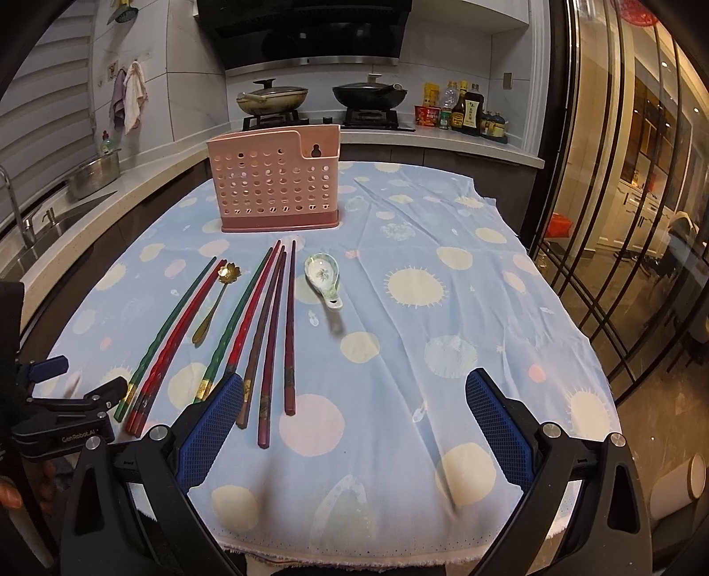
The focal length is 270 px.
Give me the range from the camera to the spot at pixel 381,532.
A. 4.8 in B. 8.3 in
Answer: A
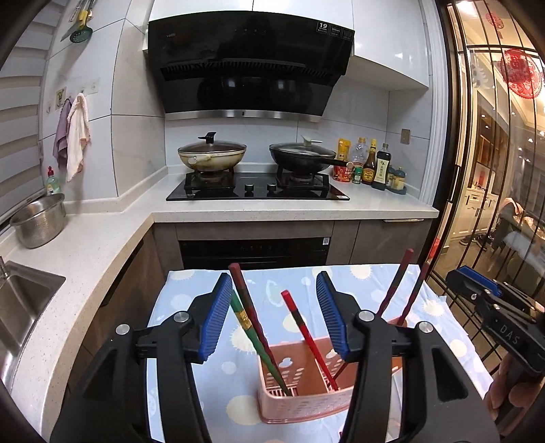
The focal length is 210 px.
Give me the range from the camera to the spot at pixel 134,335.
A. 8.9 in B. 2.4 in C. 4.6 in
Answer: B
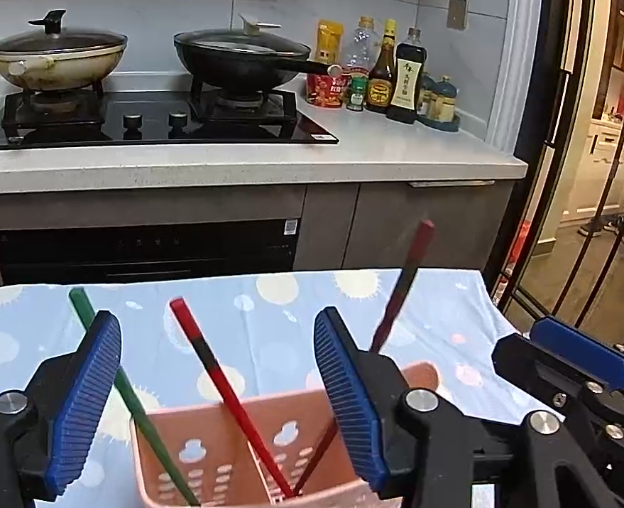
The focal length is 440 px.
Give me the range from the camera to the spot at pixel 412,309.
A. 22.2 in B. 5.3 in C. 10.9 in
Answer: A
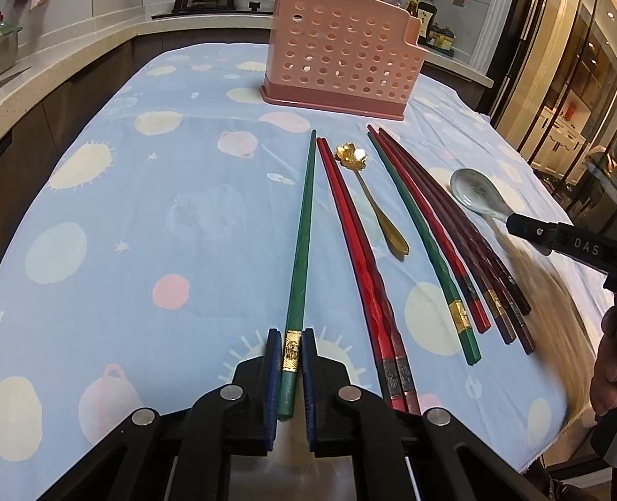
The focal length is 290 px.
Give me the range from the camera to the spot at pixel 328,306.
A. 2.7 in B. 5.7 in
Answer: B
